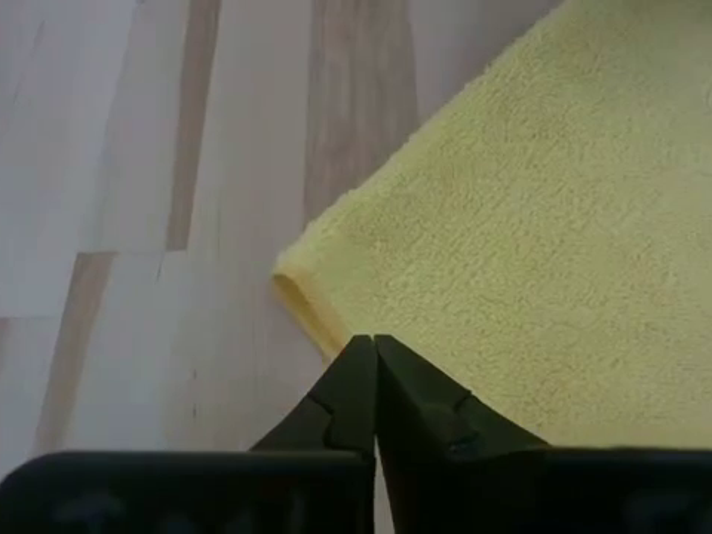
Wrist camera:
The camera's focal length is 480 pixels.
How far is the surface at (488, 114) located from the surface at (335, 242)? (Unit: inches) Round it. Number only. 3
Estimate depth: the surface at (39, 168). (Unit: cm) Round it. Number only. 19
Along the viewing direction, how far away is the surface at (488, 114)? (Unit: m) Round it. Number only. 0.20
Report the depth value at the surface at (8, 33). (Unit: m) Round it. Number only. 0.22
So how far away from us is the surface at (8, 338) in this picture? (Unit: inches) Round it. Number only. 6
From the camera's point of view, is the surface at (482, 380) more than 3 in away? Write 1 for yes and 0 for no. 1
